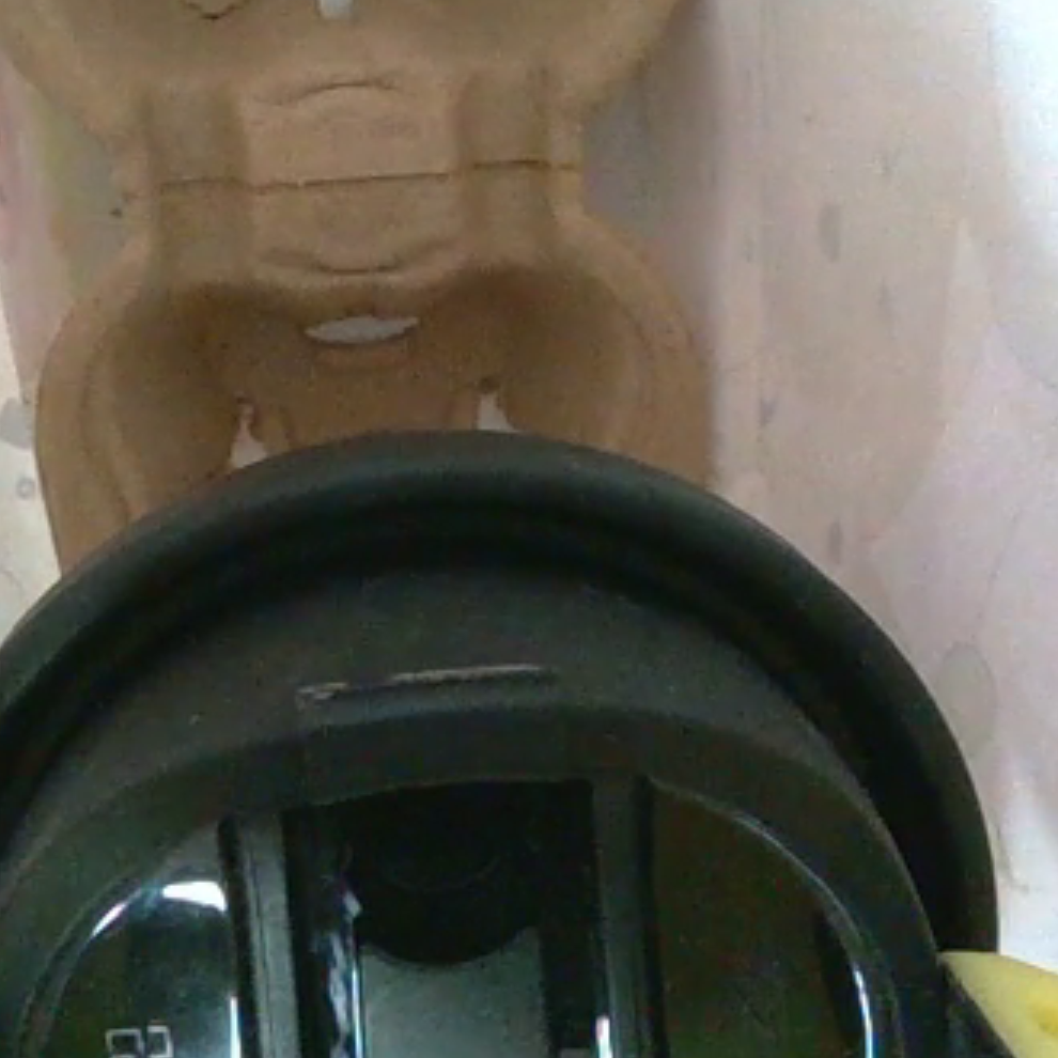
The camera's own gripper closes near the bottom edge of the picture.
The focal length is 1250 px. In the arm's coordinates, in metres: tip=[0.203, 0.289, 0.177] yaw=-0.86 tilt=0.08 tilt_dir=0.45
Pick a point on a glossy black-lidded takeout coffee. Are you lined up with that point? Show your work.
Glossy black-lidded takeout coffee: pixel (444, 995)
Going straight down, the gripper lands at: (455, 1036)
Gap right in the image ≈ -0.001 m
Gap up in the image ≈ 0.011 m
Image right, in the arm's axes = (cos(yaw), sin(yaw)) = (cos(-0.86), sin(-0.86)) = (0.652, -0.758)
Image up, in the arm's axes = (-sin(yaw), cos(yaw)) = (0.758, 0.652)
Move = gap right * image right + gap up * image up = -0.001 * (0.652, -0.758) + 0.011 * (0.758, 0.652) = (0.008, 0.008) m
Target = tip + move = (0.203, 0.289) + (0.008, 0.008) = (0.211, 0.297) m
Length of the move = sqrt(0.008^2 + 0.008^2) = 0.011 m
Lined up (within 0.02 m)? 0.011 < 0.02, so yes
